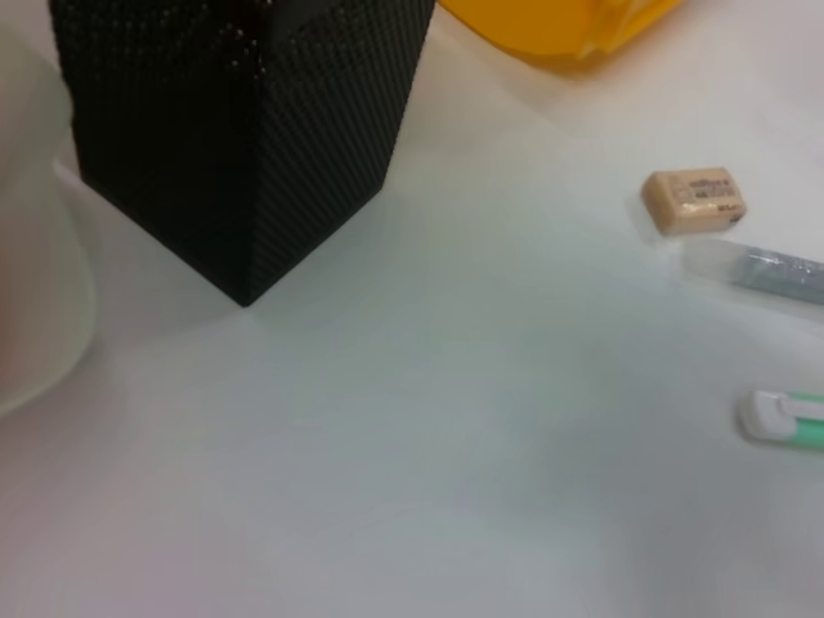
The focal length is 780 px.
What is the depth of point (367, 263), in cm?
26.2
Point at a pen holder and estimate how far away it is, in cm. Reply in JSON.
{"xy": [245, 128], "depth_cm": 18.1}
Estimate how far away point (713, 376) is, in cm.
26.6
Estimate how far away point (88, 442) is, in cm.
21.3
